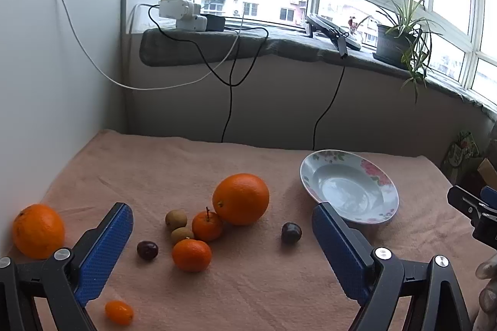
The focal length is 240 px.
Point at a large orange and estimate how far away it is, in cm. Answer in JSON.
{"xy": [240, 199], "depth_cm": 26.2}
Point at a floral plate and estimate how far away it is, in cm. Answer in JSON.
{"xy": [342, 179], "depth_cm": 37.3}
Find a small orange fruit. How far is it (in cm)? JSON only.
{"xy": [191, 255], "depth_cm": 21.2}
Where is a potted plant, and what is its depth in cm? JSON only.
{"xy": [406, 42], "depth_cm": 45.0}
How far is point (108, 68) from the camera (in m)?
0.462
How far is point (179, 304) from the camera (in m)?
0.188
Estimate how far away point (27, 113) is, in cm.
23.0
